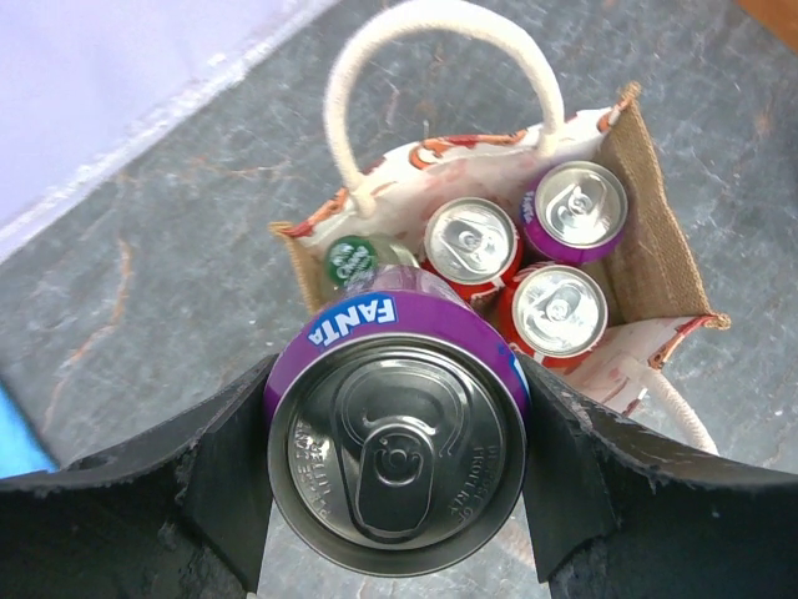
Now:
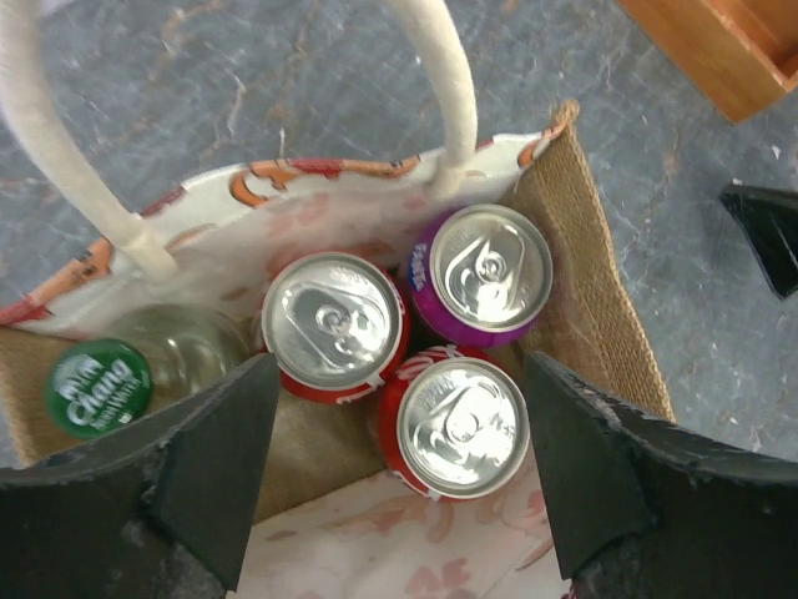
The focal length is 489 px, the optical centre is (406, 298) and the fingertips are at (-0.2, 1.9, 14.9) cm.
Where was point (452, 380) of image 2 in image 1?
[549, 281]
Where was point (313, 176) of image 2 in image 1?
[459, 147]
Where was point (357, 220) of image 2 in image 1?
[484, 179]
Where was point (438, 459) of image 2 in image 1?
[540, 333]
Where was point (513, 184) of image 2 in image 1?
[597, 145]
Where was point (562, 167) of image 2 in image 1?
[629, 129]
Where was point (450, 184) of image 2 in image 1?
[550, 147]
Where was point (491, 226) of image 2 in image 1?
[581, 176]
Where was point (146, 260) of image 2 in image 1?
[362, 201]
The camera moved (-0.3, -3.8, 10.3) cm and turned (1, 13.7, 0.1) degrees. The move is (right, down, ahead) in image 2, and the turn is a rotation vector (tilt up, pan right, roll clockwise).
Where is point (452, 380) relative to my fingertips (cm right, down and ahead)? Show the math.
Match in image 1: (549, 281)
Lens distortion: small
Without the rotation = (549, 281) rotated by (-1, -13.7, -0.1) degrees = (428, 290)
Parallax in y = 290 - 380 = -90 px
Pixels from centre = 290 - 298 = -8 px
Depth = (focal length · move down - pixels from centre · move ahead) / parallax = (489 · (-3.8) - (-8) · 10.3) / (-90) = (-1858.2 - (-82.4)) / (-90) = -1775.8 / (-90) = 19.7 cm
Right of the camera = (x - centre x) · depth / focal length = (452 - 406) · 19.7 / 489 = 1.9 cm
Down from the camera = (y - centre y) · depth / focal length = (380 - 298) · 19.7 / 489 = 3.3 cm
Offset = (right, down, depth) - fingertips = (1.9, 3.3, 19.7) - (-0.2, 1.9, 14.9) = (2.1, 1.4, 4.8) cm
If I closed now, would that point be between the fingertips? no
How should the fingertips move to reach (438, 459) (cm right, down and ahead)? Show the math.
Match in image 1: (540, 333)
Lens distortion: small
Without the rotation = (540, 333) rotated by (-1, -13.7, -0.1) degrees = (420, 340)
Parallax in y = 340 - 459 = -119 px
Pixels from centre = 340 - 298 = 42 px
Depth = (focal length · move down - pixels from centre · move ahead) / parallax = (489 · (-3.8) - 42 · 10.3) / (-119) = (-1858.2 - 432.6) / (-119) = -2290.8 / (-119) = 19.3 cm
Right of the camera = (x - centre x) · depth / focal length = (438 - 406) · 19.3 / 489 = 1.3 cm
Down from the camera = (y - centre y) · depth / focal length = (459 - 298) · 19.3 / 489 = 6.4 cm
Offset = (right, down, depth) - fingertips = (1.3, 6.4, 19.3) - (-0.2, 1.9, 14.9) = (1.5, 4.5, 4.4) cm
If I closed now, would that point be between the fingertips? no
